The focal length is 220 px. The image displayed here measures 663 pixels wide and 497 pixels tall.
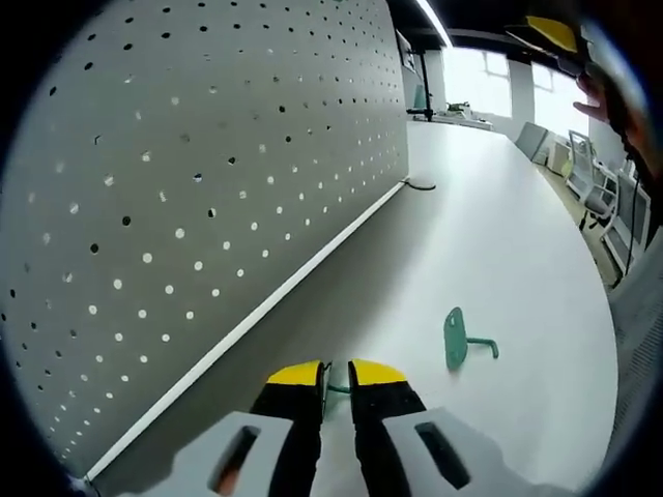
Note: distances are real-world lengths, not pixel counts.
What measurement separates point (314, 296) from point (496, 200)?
1.104 ft

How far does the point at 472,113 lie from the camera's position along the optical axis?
8.770ft

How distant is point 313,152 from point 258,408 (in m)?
0.186

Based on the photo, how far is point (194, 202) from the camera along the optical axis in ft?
0.359

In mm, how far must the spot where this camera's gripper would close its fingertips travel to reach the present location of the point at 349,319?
48

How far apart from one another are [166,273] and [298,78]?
0.174 meters

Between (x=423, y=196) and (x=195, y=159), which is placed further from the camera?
(x=423, y=196)

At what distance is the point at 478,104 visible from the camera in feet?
10.574

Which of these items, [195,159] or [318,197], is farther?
[318,197]

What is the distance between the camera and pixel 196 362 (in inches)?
5.26

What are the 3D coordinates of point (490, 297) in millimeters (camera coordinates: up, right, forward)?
(-35, 139, 156)

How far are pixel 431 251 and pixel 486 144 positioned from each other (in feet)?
2.861

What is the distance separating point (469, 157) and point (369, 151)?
0.458 meters

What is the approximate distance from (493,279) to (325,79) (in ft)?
0.809

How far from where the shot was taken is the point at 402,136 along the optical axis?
0.312 m

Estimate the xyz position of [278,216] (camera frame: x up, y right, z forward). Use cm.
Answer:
(3.2, -4.4, 16.9)

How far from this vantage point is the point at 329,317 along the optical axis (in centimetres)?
17.3

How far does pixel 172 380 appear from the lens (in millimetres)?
116

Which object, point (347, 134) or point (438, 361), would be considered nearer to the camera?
point (438, 361)

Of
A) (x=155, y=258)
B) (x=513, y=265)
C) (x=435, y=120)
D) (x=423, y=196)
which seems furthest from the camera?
(x=435, y=120)

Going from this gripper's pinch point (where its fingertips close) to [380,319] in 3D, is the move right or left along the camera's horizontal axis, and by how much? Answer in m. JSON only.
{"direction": "right", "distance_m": 0.039}

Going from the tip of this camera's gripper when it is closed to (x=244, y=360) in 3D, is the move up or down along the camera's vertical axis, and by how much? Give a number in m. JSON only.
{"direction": "down", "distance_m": 0.030}

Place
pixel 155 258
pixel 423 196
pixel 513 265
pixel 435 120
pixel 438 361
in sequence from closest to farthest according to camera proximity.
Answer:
pixel 155 258, pixel 438 361, pixel 513 265, pixel 423 196, pixel 435 120

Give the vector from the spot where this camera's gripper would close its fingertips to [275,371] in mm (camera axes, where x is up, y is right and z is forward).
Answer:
(-32, -40, 16)

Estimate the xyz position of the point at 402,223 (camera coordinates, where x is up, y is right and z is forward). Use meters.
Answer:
(0.044, 0.087, 0.267)

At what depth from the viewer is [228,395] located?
125 mm

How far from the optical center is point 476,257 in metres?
0.198
